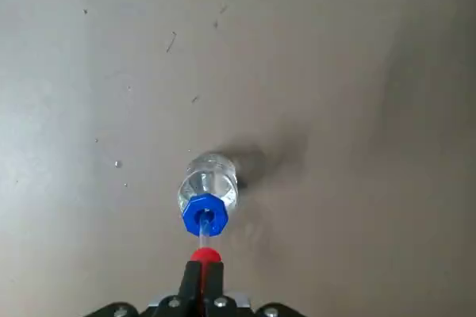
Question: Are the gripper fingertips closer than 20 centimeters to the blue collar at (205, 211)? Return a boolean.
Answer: True

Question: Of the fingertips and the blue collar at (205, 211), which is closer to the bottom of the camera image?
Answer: The fingertips

